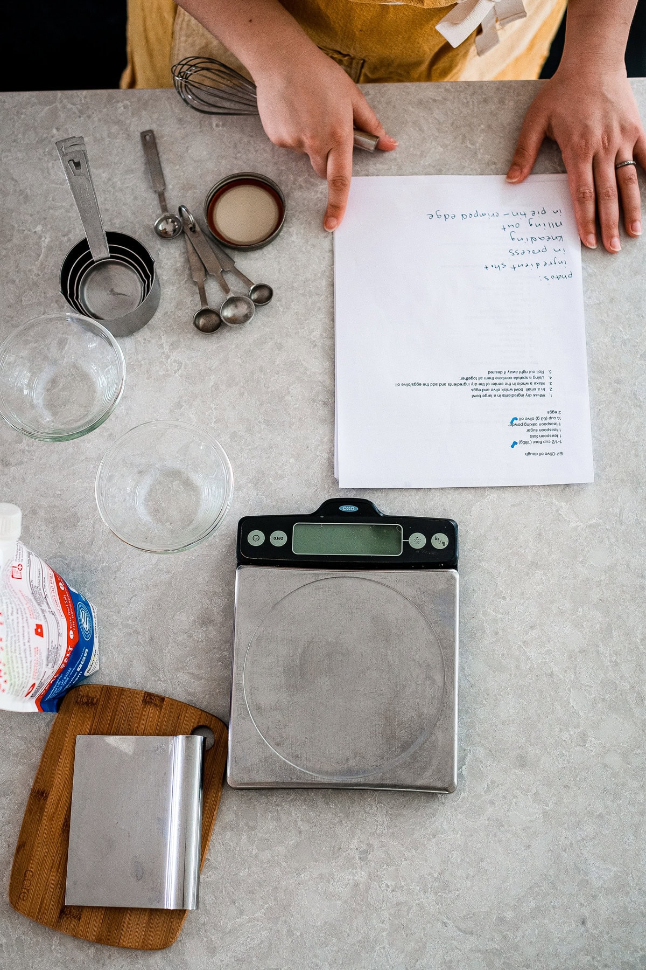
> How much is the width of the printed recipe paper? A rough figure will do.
216 millimetres
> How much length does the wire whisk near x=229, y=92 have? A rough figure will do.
204 millimetres
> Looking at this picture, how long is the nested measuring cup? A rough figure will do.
176 millimetres
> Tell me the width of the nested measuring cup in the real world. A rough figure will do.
77 millimetres
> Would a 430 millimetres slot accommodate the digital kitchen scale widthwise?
yes
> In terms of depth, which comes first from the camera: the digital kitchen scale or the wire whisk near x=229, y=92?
the digital kitchen scale
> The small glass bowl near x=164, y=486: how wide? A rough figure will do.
117 millimetres
